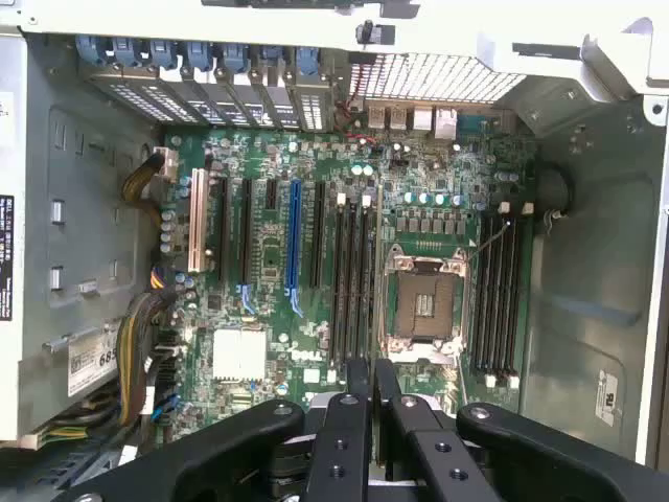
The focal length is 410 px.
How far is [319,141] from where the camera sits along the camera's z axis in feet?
1.14

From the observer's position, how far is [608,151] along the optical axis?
0.26 m

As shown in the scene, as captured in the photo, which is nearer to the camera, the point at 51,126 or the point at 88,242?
the point at 51,126

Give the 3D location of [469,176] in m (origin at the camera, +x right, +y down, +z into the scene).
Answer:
(0.116, -0.068, 0.350)

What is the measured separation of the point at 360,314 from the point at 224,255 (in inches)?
4.88

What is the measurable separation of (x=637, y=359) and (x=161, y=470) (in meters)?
0.25

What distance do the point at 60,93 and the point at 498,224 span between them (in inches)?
12.71

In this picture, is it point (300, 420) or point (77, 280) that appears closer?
point (300, 420)

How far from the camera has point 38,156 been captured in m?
0.21

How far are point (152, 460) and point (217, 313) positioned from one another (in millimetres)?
278

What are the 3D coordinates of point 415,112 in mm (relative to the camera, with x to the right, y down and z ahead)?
(64, -111, 318)

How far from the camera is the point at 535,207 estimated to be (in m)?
0.35

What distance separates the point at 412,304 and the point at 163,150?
9.40 inches

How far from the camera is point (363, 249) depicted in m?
0.35

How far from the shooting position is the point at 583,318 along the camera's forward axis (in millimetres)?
282

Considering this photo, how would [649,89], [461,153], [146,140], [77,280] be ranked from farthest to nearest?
[461,153] → [146,140] → [77,280] → [649,89]

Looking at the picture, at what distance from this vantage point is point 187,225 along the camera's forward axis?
34.7 centimetres

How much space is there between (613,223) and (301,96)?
21.1cm

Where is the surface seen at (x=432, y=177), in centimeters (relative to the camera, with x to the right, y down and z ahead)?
(8.4, -6.7, 34.9)

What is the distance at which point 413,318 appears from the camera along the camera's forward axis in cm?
35.4

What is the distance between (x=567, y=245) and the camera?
1.008 feet

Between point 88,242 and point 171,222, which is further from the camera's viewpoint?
point 171,222

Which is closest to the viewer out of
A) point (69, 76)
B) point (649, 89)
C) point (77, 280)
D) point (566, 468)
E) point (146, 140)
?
point (566, 468)
